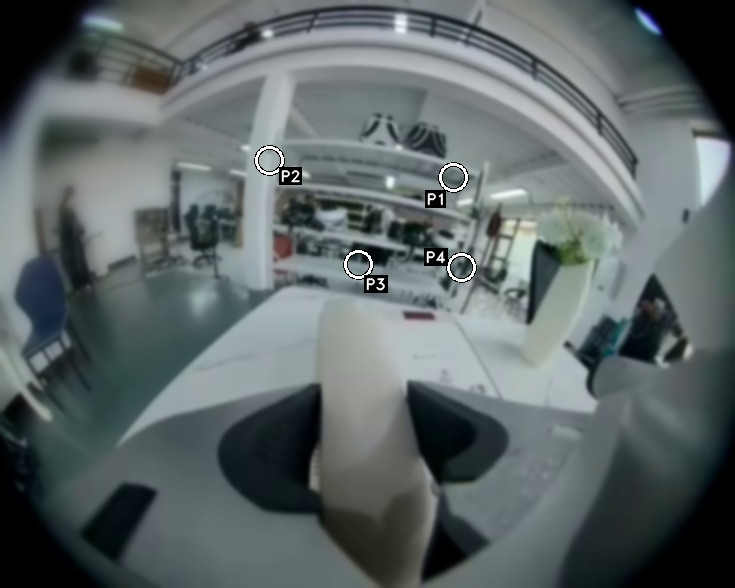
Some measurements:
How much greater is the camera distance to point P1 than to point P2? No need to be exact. 0.2 m.
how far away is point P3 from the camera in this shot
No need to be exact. 2.2 m.
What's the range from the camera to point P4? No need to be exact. 1.5 m.
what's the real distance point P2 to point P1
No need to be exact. 1.8 m.
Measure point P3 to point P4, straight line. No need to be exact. 1.2 m.
